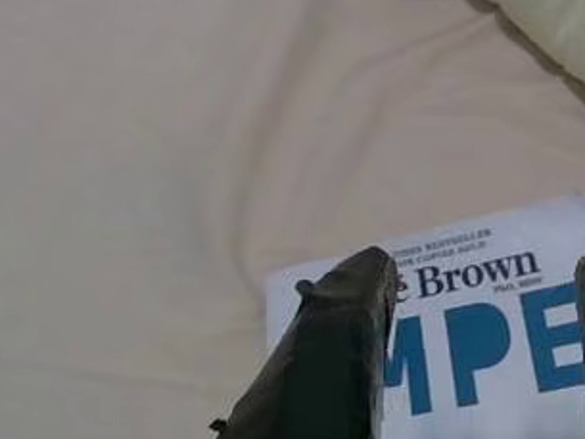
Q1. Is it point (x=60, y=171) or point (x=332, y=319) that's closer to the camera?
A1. point (x=332, y=319)

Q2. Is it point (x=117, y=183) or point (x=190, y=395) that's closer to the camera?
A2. point (x=190, y=395)

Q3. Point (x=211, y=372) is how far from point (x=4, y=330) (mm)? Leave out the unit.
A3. 100

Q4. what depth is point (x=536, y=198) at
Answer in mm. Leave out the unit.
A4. 352

